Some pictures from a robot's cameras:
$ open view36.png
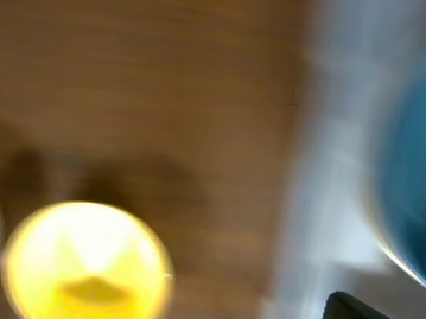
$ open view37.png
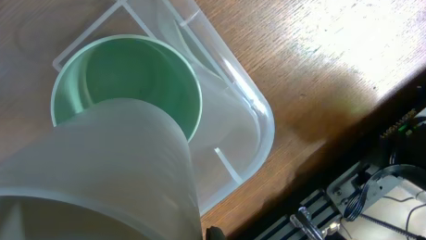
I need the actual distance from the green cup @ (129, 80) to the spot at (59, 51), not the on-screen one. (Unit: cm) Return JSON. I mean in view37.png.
{"estimate_cm": 5.4}
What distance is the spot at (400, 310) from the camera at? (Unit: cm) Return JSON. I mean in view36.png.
{"estimate_cm": 36.0}
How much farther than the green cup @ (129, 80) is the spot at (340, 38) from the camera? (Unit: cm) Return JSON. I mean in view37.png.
{"estimate_cm": 4.3}
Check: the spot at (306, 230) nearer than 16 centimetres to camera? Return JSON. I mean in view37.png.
{"estimate": false}
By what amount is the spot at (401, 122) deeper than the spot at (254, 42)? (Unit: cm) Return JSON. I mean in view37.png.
{"estimate_cm": 5.4}
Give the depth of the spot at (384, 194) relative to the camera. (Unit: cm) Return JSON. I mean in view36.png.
{"estimate_cm": 32.3}
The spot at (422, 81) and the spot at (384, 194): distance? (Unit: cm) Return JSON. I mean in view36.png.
{"estimate_cm": 8.9}
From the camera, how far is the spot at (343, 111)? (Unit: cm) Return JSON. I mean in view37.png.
{"estimate_cm": 31.6}
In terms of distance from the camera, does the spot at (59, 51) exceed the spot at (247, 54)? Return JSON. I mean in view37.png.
{"estimate": false}
